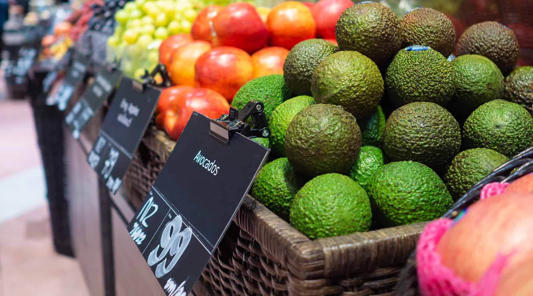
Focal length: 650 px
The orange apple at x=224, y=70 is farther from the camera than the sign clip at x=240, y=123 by 25.7 centimeters.
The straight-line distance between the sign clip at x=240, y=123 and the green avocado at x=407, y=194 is 17.7 centimeters.
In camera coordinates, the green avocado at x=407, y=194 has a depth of 62.8 centimeters.
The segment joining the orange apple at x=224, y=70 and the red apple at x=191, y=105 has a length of 8.9 centimeters.
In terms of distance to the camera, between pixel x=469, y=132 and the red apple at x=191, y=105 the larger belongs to the red apple at x=191, y=105.
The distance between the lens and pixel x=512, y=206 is 50.0 centimeters.
